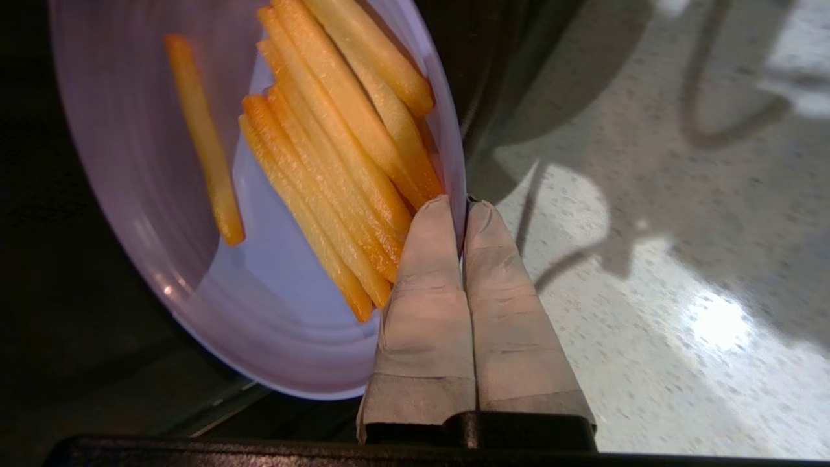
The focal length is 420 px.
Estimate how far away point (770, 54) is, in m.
0.152
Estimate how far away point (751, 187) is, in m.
0.167
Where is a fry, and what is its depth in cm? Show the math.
Location: (179, 52)
Edges: (174, 34), (237, 244)
Apparent size = sqrt((237 - 174)**2 + (244 - 34)**2) = 219 px
Real size ~ 9.6 cm
Distance = focal length * real size / apparent size = 420 * 9.6 / 219 = 18.4 cm
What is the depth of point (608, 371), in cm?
23.4
